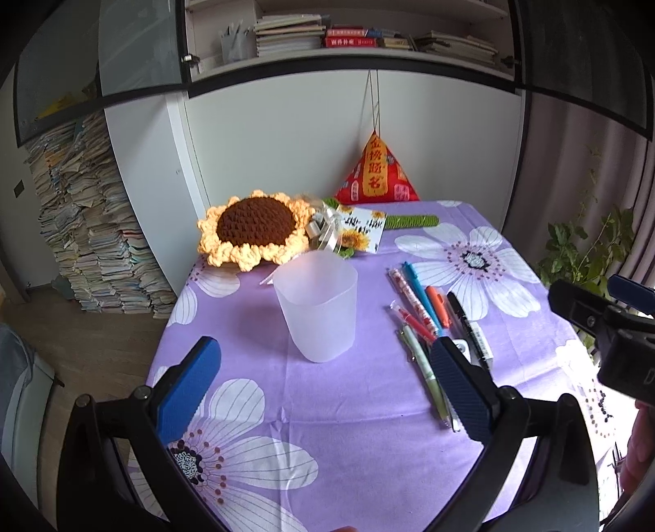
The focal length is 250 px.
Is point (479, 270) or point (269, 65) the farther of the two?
point (269, 65)

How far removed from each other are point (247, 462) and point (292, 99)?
714 millimetres

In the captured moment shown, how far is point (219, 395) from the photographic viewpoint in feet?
0.74

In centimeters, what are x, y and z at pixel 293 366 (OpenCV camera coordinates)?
(-3.8, 10.6, 25.5)

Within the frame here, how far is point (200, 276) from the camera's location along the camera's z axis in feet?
1.26

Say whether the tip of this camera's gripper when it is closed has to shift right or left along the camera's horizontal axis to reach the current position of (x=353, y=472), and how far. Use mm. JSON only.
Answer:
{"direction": "right", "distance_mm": 21}

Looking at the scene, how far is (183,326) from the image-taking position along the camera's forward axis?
11.89 inches

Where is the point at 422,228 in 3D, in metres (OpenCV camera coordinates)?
(0.176, -0.074, 0.447)

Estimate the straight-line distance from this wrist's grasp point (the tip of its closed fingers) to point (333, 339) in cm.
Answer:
11.2

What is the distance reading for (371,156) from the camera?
22.33 inches

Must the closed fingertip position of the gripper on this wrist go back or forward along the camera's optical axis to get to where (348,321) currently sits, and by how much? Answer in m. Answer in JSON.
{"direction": "forward", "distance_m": 0.110}

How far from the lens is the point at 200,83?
1.585 feet

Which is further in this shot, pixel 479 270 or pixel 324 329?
pixel 479 270

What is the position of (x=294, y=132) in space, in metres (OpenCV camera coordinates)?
(-0.093, -0.359, 0.596)

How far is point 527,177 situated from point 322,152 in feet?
2.50

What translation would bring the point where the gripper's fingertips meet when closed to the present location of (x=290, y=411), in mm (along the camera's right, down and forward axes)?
(-38, 106, 83)

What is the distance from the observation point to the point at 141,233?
2.516 feet

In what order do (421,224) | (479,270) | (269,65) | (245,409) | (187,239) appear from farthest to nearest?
1. (187,239)
2. (269,65)
3. (421,224)
4. (479,270)
5. (245,409)

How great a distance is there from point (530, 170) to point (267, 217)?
924 mm

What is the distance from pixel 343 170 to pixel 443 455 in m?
0.68

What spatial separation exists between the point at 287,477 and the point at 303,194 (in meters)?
0.40

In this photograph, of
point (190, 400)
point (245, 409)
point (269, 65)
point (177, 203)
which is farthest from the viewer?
point (177, 203)

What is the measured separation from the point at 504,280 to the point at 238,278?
0.42 metres

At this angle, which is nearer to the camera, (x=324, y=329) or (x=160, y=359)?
(x=324, y=329)

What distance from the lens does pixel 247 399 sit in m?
0.22

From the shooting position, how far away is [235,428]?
0.646ft

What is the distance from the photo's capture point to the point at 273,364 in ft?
0.84
